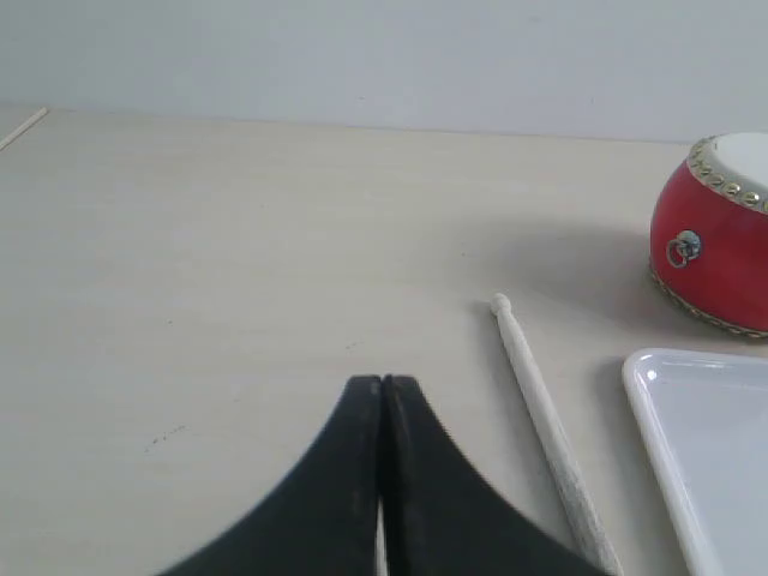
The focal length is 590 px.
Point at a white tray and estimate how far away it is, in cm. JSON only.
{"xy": [700, 405], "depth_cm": 36.0}
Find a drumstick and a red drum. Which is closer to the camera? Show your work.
Drumstick: pixel (585, 522), depth ≈ 28.8 cm
Red drum: pixel (711, 216), depth ≈ 39.4 cm
Compare the depths: 28.8 < 39.4
Closer to the camera: drumstick
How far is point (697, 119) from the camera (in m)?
0.696
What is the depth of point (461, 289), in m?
0.445
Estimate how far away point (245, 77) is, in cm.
67.2
